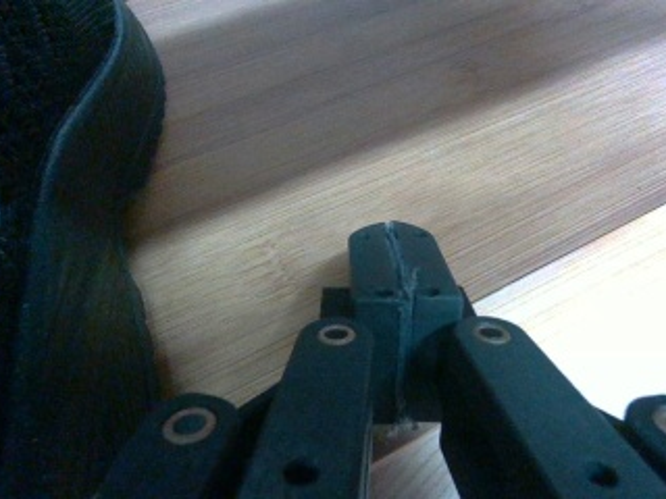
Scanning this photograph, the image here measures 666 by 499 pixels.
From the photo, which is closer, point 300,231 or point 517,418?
point 517,418

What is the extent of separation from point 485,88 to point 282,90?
0.231 ft

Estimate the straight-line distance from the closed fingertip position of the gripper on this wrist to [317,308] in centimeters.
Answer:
1.8

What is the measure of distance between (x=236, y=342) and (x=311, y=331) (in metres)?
0.045

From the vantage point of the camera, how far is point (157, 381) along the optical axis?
0.107 m

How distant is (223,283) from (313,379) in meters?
0.064

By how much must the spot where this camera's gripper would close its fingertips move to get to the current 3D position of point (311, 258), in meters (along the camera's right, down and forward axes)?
(-0.019, -0.005, 0.009)

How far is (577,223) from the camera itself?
122 mm

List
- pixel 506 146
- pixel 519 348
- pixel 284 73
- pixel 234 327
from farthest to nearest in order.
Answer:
pixel 284 73
pixel 506 146
pixel 234 327
pixel 519 348

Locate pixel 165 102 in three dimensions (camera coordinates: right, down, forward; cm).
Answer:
(-5.9, -5.2, 16.0)

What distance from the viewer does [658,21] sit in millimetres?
166

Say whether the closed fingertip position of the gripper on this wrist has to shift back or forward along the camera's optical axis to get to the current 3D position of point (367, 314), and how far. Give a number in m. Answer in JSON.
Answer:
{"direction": "back", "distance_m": 0.037}

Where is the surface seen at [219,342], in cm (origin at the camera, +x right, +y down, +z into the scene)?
(-2.8, 2.3, 11.1)

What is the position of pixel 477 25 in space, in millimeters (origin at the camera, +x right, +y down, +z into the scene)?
(56, -86, 171)

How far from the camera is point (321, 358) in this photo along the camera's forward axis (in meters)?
0.066

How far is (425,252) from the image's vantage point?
0.289ft

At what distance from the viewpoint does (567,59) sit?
6.22 inches

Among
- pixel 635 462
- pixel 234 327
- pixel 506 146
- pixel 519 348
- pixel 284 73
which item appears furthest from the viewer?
pixel 284 73

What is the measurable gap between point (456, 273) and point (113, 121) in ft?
0.337

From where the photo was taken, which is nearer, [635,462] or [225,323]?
[635,462]

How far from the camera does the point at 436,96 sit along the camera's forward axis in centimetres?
15.2

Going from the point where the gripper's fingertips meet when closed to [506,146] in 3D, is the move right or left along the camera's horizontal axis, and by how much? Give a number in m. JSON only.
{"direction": "right", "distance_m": 0.041}

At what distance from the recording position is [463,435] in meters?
0.067

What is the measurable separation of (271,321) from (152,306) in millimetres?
32

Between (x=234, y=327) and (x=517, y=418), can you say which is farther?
(x=234, y=327)

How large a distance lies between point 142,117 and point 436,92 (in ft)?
0.319

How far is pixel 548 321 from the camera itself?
10.8 cm
